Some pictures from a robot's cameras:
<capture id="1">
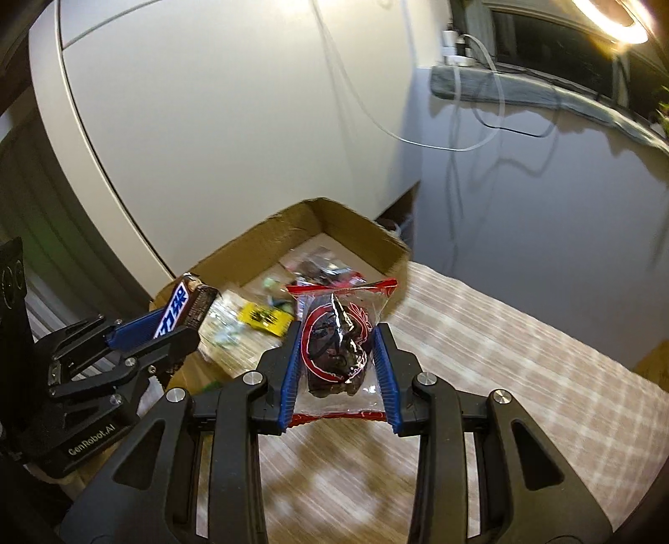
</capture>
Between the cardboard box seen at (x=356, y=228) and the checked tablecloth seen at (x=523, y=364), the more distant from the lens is the cardboard box.
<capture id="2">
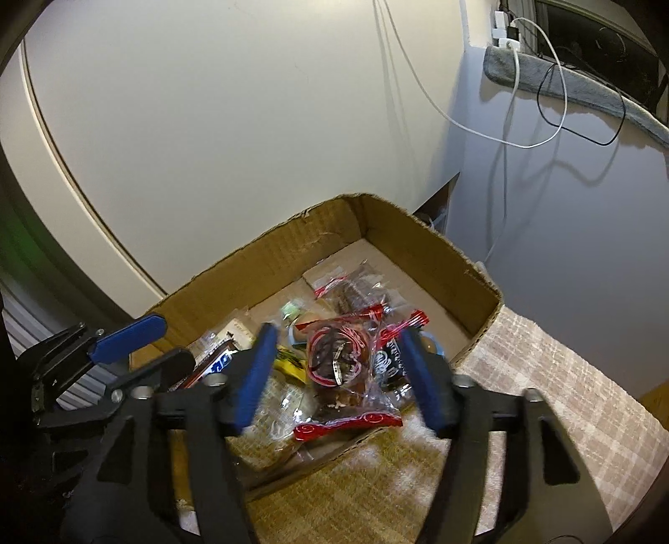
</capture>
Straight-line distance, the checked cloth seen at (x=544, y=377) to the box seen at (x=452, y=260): 13.2 centimetres.
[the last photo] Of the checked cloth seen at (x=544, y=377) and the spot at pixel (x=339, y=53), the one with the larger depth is the spot at pixel (x=339, y=53).
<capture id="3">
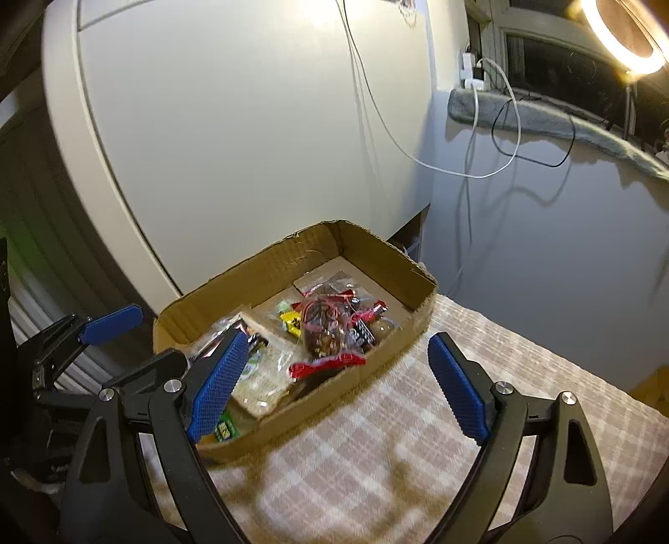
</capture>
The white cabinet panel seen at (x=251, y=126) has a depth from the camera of 25.5 centimetres.
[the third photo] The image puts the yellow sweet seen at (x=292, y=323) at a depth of 24.3 centimetres.
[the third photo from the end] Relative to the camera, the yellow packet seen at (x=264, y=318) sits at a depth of 22.9 centimetres.
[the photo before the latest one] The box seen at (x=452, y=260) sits 17.2 centimetres from the camera.
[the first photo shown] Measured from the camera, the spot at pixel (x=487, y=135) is 45.1 centimetres away.
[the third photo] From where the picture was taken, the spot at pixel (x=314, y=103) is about 29.9 centimetres away.
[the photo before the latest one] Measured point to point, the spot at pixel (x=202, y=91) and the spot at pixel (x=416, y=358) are 22.9 centimetres apart.
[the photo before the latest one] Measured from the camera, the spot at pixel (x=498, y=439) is 12.7 centimetres away.
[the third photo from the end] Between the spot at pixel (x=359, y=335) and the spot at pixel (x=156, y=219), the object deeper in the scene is the spot at pixel (x=156, y=219).
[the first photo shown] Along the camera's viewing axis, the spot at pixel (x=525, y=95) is 32.1 centimetres out.
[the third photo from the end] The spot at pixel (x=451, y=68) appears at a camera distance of 39.6 centimetres.
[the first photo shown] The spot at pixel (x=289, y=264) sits 32.7 centimetres from the camera.
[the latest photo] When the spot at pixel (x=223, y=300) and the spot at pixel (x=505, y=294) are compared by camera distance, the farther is the spot at pixel (x=505, y=294).
